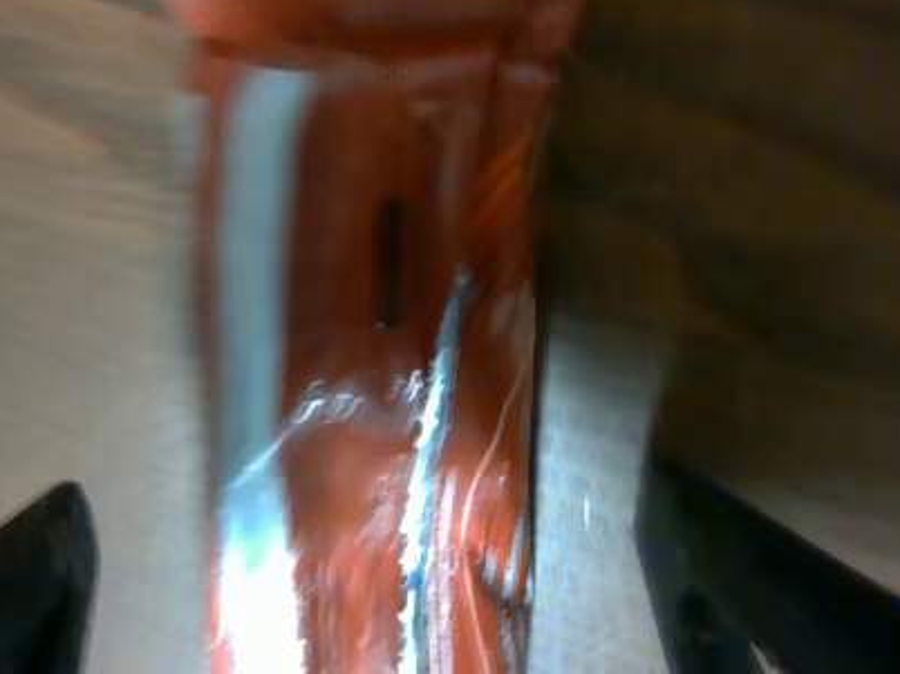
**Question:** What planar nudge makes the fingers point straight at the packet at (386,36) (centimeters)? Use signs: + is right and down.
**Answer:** (0.5, -6.0)

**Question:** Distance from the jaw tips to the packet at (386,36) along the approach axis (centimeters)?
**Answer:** 1.7

